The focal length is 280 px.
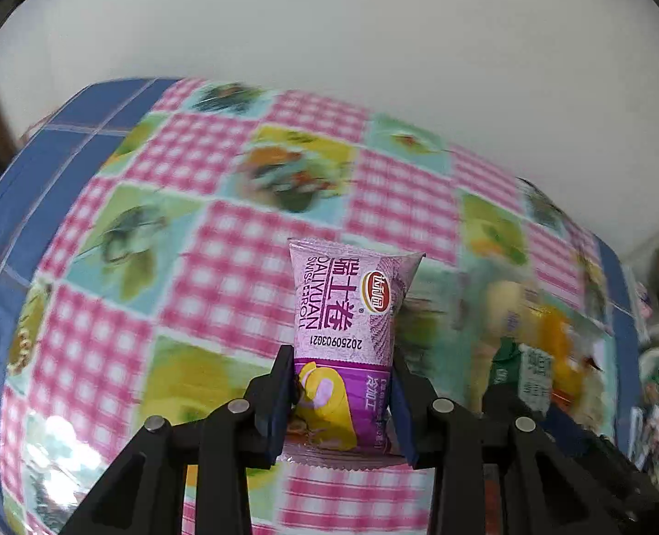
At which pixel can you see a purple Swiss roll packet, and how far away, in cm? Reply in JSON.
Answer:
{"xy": [345, 333], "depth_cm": 10.0}

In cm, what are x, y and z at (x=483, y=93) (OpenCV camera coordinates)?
(20.8, -24.4, 29.3)

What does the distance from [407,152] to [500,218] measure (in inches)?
5.74

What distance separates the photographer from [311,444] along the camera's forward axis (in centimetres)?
8.9

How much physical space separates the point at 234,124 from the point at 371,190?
7.05 inches

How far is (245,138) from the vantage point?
0.284 metres

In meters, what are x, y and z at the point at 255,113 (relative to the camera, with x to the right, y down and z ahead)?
(-0.092, -0.191, 0.305)

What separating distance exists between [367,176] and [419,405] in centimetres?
25.4

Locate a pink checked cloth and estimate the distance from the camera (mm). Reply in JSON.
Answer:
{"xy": [200, 287], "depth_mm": 207}

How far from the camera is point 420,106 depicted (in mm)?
336

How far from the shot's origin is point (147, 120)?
0.919ft

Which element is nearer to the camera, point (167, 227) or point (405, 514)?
point (405, 514)

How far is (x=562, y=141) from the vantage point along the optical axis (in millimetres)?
301

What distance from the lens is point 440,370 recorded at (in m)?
0.215

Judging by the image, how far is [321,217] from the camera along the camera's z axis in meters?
0.256

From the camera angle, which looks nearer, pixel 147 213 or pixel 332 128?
pixel 147 213

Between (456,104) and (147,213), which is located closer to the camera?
(147,213)

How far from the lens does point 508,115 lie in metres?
0.306

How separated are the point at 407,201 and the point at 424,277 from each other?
0.086 metres
